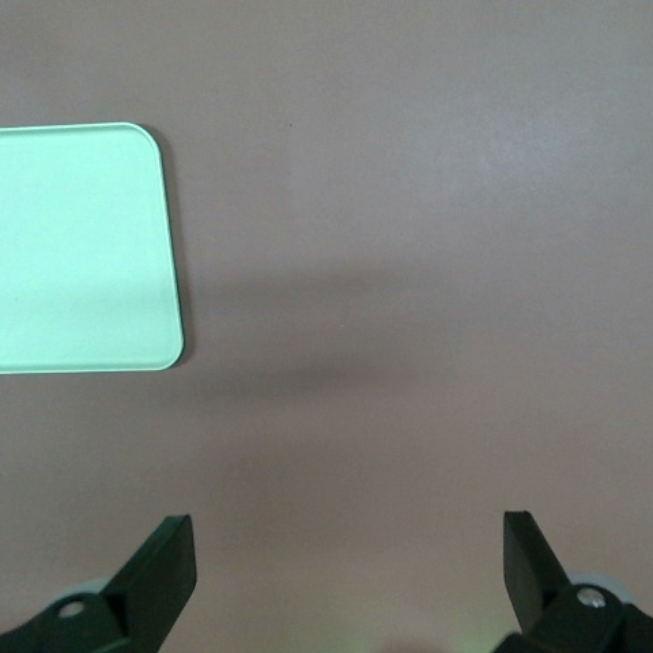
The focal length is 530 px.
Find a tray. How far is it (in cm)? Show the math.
Position in the image: (61, 271)
Opposite edges: (58, 127), (64, 371)
Apparent size = sqrt((64 - 58)^2 + (371 - 127)^2) = 244 px
Real size ≈ 27.0 cm
Distance from the camera = focal length * real size / apparent size = 530 * 27.0 / 244 = 58.6 cm
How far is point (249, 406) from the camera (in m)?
0.607
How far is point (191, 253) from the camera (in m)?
0.571
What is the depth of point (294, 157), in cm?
54.2
